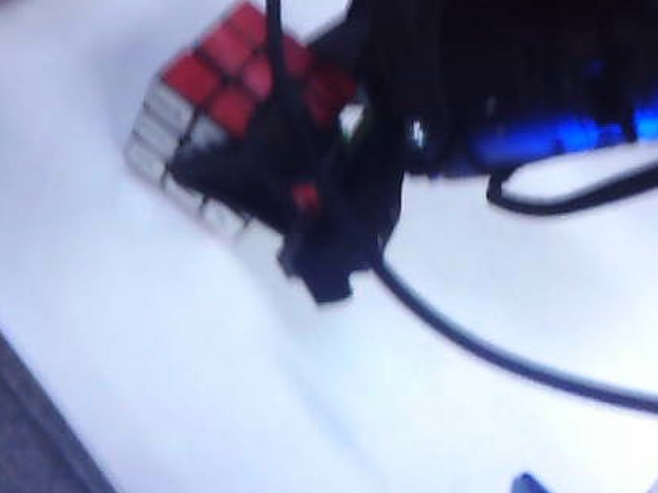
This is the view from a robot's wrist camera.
Operator: the depth at point (90, 346)?
Robot: Approximately 26.5 centimetres
Operator: Give the depth of point (361, 334) relative to the camera.
Robot: Approximately 30.7 centimetres
Operator: Which sits in front relative to the camera, point (472, 66) or point (201, 404)?
Robot: Point (472, 66)
